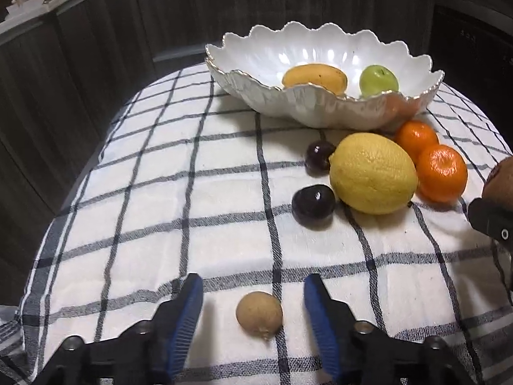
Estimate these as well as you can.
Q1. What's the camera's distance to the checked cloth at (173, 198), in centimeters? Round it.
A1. 19 centimeters.

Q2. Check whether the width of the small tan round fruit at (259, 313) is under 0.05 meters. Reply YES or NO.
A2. YES.

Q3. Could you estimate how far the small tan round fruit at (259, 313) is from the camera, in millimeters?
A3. 113 millimeters.

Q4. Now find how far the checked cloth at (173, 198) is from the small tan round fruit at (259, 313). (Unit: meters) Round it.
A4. 0.12 meters.

